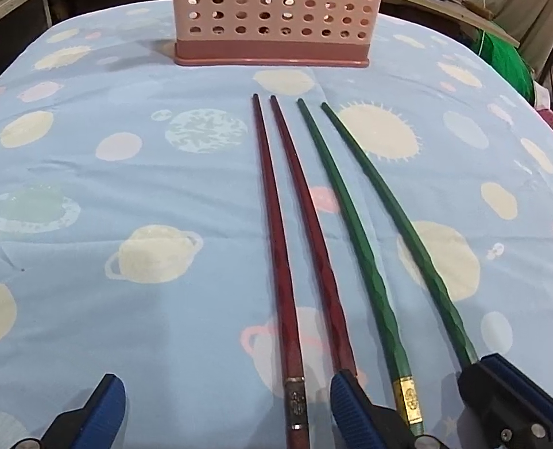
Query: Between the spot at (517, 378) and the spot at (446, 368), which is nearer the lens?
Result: the spot at (517, 378)
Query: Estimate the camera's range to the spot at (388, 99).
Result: 27.6 centimeters
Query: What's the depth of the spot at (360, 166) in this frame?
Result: 21.2 centimeters
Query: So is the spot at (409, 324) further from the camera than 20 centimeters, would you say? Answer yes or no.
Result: no
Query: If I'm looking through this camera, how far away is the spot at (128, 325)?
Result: 13.0 centimeters
